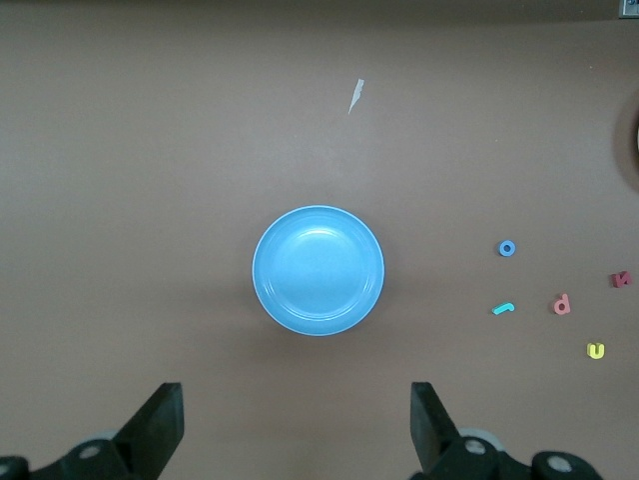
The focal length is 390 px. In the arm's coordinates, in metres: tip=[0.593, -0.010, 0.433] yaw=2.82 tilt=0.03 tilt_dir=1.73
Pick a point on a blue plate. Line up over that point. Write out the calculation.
Blue plate: pixel (318, 260)
Where the gripper would land: (311, 251)
Error right in the picture ≈ 0.010 m
Error up in the picture ≈ -0.014 m
Picture right, in the arm's axes = (cos(yaw), sin(yaw)) = (cos(2.82), sin(2.82)) = (-0.949, 0.316)
Picture up, in the arm's axes = (-sin(yaw), cos(yaw)) = (-0.316, -0.949)
Move = error right · picture right + error up · picture up = 0.010 · (-0.949, 0.316) + (-0.014) · (-0.316, -0.949) = (-0.005, 0.016) m
New position = tip + move = (0.593, -0.010) + (-0.005, 0.016) = (0.588, 0.006) m
Length of the move = √((-0.005)² + 0.016²) = 0.017 m
Lined up to begin with (within 0.02 m)? 0.017 < 0.02, so yes
